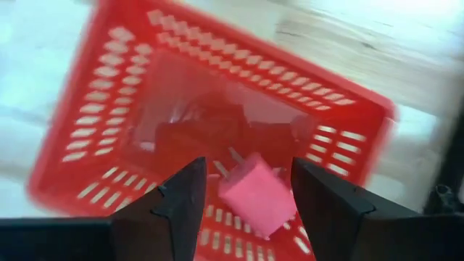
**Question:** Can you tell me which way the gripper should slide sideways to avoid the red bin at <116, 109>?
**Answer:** right

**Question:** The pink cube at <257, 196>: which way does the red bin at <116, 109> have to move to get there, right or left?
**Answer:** right

